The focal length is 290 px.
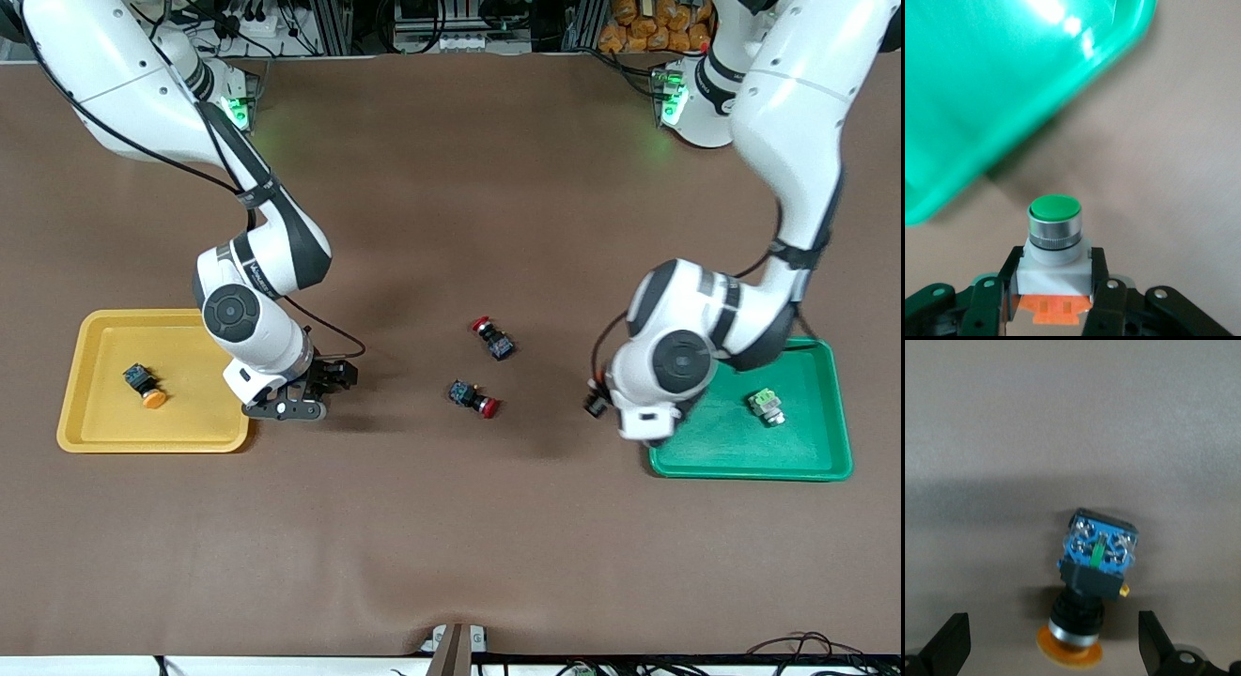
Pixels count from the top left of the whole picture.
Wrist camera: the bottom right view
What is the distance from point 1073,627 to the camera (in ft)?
0.481

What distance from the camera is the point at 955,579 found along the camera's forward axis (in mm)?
181

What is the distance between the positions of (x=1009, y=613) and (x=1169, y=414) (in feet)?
0.497

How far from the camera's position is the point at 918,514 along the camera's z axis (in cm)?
17.8

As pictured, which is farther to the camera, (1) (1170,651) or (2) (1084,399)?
(2) (1084,399)

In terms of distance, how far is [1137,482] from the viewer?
162 millimetres

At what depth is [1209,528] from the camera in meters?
0.161

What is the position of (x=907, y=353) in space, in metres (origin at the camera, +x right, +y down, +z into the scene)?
(-0.095, -0.089, 0.165)

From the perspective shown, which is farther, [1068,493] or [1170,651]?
[1068,493]

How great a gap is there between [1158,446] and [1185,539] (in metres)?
0.055

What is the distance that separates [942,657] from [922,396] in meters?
0.141

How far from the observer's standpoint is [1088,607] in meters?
0.149

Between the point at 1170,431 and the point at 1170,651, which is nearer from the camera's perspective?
the point at 1170,651

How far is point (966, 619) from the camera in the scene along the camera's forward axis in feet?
0.474

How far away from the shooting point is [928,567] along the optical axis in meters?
0.181

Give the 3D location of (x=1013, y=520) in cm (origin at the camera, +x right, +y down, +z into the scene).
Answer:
(-3.5, 0.8, 17.2)

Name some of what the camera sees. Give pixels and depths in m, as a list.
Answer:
- yellow-orange cap [1065,652]: 0.151 m

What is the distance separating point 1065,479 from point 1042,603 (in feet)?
0.256
